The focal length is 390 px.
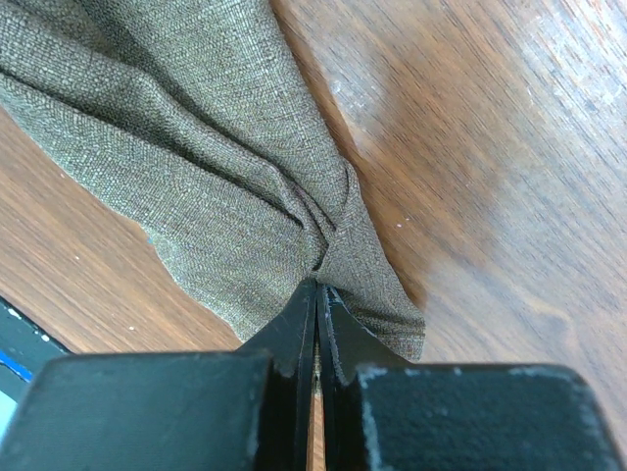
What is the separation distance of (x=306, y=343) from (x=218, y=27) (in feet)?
0.30

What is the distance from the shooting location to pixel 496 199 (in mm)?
120

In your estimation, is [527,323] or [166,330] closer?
[527,323]

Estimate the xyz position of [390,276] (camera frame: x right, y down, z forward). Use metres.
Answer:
(0.025, 0.012, 0.140)

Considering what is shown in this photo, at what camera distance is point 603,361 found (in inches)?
5.50

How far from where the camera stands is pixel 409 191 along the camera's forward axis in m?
0.13

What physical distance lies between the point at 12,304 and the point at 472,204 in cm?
27.9

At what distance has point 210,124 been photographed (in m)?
0.12

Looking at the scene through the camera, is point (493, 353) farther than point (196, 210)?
Yes

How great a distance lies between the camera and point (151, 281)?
191 mm

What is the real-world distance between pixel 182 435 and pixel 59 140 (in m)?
0.11

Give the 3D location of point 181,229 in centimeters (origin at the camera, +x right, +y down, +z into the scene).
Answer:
(-4.8, -0.4, 13.1)

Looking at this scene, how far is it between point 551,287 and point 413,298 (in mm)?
47

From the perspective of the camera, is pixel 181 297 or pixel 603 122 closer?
pixel 603 122

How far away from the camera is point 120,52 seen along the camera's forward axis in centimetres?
11.9

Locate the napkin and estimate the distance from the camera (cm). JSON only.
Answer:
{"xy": [225, 167], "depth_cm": 12.5}

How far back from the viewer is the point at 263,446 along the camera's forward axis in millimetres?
37

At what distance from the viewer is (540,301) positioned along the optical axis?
0.13m
